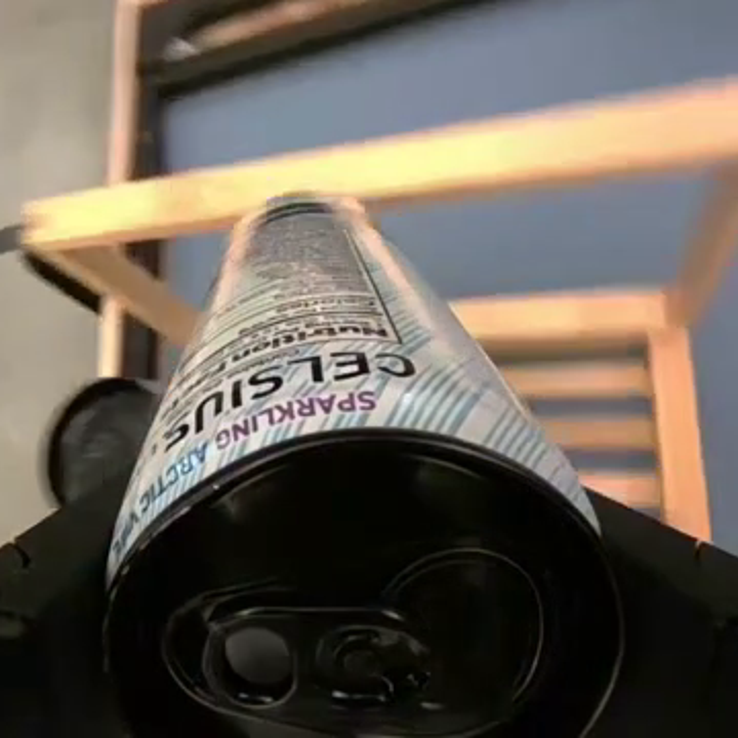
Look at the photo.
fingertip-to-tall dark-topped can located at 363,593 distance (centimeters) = 3.9
